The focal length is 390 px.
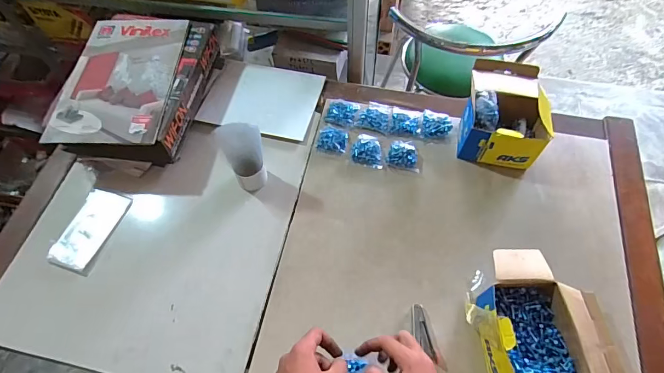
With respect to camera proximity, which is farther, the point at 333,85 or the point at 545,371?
the point at 333,85

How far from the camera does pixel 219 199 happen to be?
0.764m

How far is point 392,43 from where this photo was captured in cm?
202.2

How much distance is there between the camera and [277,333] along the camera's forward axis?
640mm

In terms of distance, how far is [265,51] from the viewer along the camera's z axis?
1.148 m

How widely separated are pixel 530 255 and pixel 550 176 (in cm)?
24.2

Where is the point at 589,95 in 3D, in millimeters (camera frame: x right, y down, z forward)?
(1210, -425, 1821)

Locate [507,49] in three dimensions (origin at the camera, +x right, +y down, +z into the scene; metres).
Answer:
(0.503, -0.393, 1.111)

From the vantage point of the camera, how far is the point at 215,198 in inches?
30.12

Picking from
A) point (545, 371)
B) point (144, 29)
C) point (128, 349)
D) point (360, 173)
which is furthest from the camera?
point (144, 29)

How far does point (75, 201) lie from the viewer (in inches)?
30.01

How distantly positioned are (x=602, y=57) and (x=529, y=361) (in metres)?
2.286

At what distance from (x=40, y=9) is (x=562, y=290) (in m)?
1.477

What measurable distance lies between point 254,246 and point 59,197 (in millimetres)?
412

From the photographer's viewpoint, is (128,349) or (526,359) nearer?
(526,359)

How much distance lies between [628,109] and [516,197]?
4.784ft

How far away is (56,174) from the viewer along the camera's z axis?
0.801m

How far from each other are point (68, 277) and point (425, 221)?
65.0 centimetres

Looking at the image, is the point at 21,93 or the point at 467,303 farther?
the point at 21,93

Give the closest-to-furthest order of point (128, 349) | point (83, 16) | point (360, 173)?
point (128, 349), point (360, 173), point (83, 16)

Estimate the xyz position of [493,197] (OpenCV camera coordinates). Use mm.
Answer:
(314, 21, 753)

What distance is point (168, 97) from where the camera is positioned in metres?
0.755

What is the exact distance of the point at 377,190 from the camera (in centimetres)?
76.3
